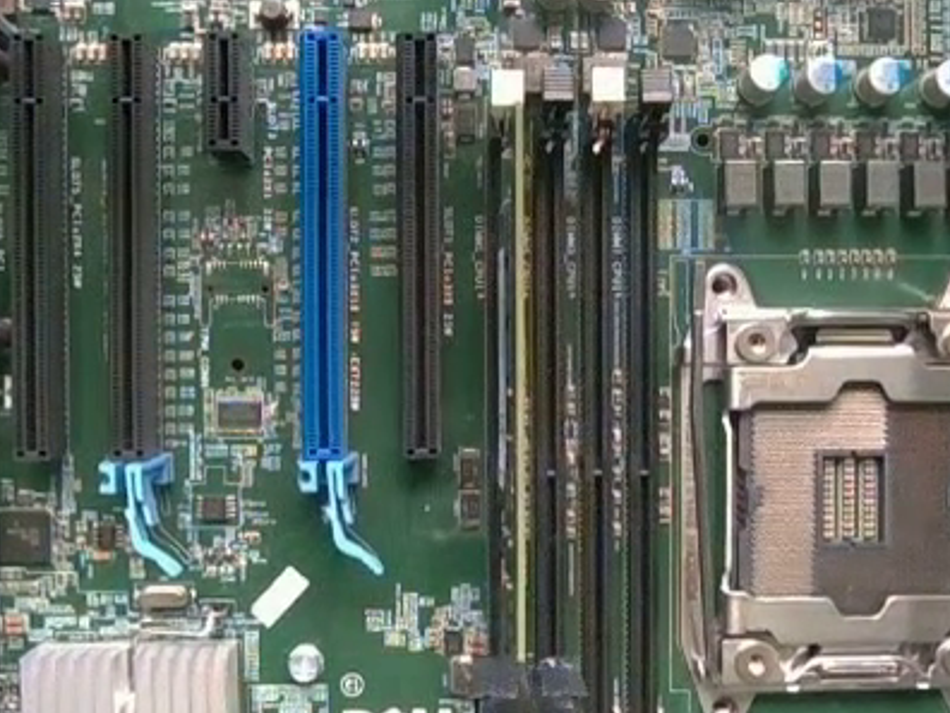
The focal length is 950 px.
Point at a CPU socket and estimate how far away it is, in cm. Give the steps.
Pixel: (850, 471)
Edges: (852, 313), (852, 690)
Size in pixels = 690 − 313 = 377 px
Physical size ≈ 8.3 cm
Distance = focal length × physical size / size in pixels = 950 × 8.3 / 377 = 20.9 cm
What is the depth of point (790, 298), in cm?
21.2
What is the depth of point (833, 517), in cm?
21.0
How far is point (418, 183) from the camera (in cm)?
20.5
